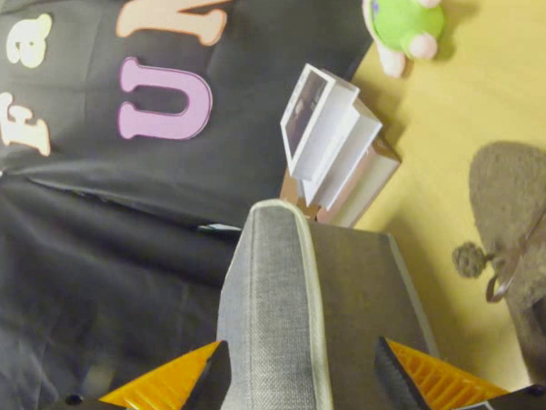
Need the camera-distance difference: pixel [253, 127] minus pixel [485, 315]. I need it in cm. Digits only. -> 72.2
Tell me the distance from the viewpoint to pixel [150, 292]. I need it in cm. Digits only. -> 83.5
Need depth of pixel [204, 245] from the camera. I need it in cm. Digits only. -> 107.1
